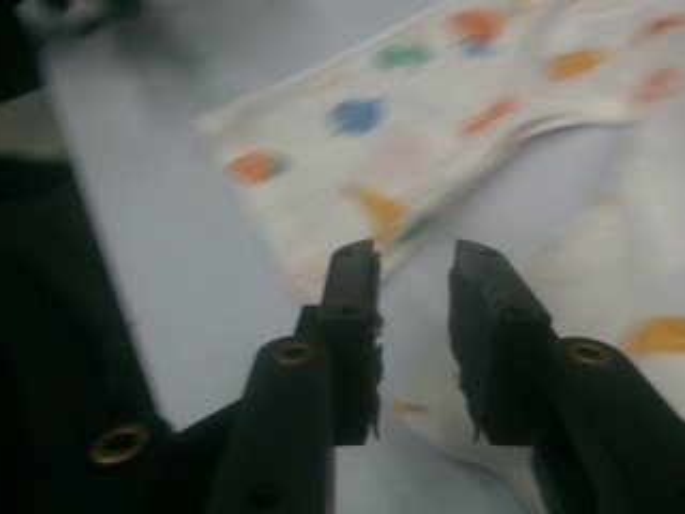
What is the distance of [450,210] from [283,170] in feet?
0.281

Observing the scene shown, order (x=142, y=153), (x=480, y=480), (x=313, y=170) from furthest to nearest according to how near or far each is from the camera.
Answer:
(x=142, y=153) → (x=313, y=170) → (x=480, y=480)

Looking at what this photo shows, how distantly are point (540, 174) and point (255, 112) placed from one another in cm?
15.6

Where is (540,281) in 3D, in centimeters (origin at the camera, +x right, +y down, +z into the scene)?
(7.8, 1.0, 17.8)

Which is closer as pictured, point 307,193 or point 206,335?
point 206,335

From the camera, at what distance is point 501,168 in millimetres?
213

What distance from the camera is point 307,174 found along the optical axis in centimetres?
23.0

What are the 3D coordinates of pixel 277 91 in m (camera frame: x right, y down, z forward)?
(-0.037, -0.096, 0.271)

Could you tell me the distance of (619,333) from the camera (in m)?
0.162

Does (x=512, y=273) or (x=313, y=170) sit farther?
(x=313, y=170)

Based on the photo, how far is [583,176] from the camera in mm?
203

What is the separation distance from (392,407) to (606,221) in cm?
11.8

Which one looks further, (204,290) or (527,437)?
(204,290)

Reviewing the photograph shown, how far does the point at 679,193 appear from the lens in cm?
18.9

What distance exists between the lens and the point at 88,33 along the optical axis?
34.6 centimetres

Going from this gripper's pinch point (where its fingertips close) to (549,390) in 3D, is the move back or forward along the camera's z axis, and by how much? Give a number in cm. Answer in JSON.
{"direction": "back", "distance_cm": 4.3}

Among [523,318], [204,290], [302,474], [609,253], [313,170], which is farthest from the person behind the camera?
[313,170]

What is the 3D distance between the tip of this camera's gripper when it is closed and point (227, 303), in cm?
10.7

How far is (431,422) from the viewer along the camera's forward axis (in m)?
0.157

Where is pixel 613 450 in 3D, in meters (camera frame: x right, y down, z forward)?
(0.031, 0.022, 0.051)

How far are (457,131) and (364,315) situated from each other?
0.174m

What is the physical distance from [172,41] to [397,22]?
0.499 ft

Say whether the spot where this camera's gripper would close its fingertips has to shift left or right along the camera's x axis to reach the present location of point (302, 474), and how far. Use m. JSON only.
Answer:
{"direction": "left", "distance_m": 0.019}

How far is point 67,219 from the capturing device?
0.902ft

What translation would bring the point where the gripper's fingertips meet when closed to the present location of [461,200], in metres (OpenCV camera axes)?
(0.039, -0.032, 0.095)

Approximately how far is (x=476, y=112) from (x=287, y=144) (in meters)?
0.098

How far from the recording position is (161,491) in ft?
0.176
